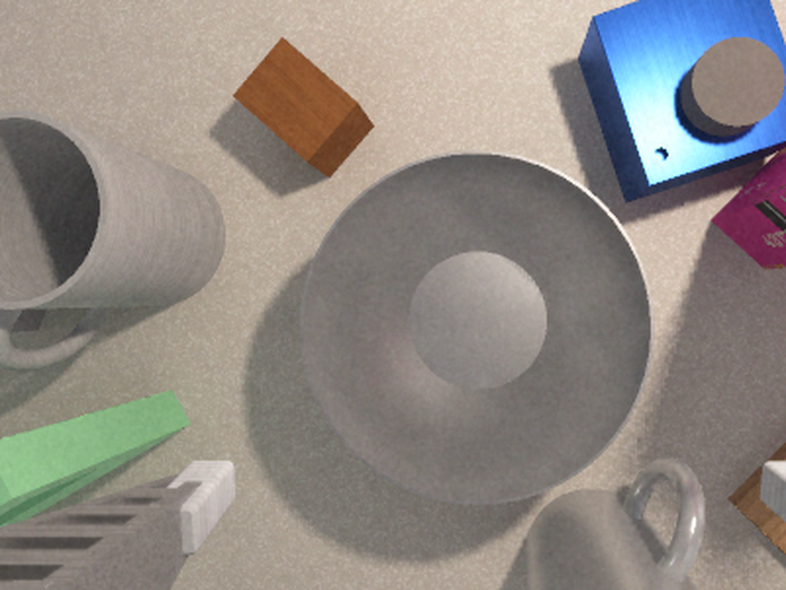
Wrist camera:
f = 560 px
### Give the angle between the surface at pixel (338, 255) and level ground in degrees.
76

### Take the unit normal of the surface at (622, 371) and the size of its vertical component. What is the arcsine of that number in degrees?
17

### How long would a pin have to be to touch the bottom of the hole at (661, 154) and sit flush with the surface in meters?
0.005

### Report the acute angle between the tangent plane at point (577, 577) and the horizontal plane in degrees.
90

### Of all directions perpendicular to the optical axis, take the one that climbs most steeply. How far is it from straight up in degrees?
80

